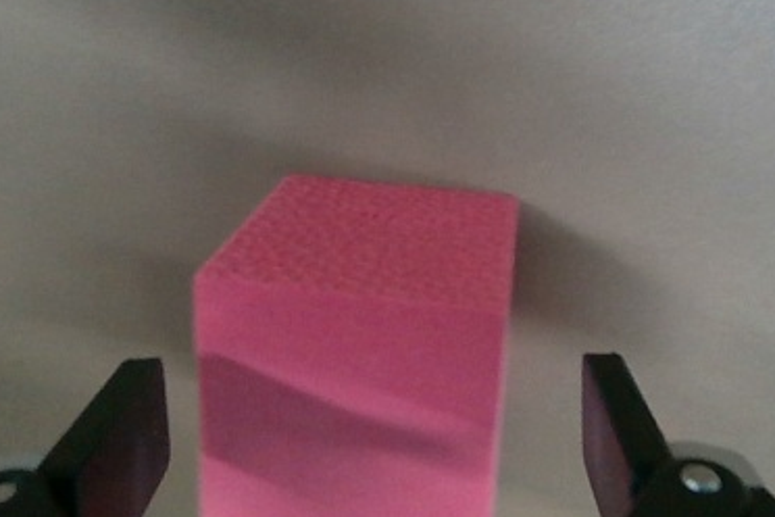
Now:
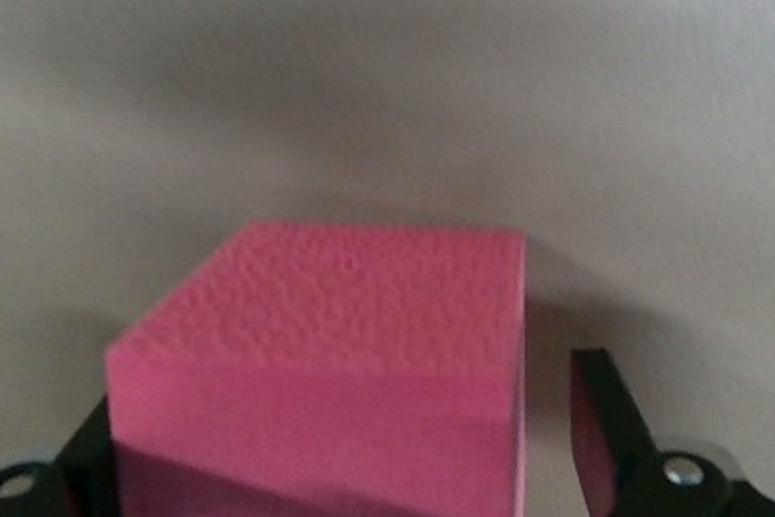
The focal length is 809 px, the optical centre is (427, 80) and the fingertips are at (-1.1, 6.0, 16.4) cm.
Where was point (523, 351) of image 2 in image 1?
[515, 292]
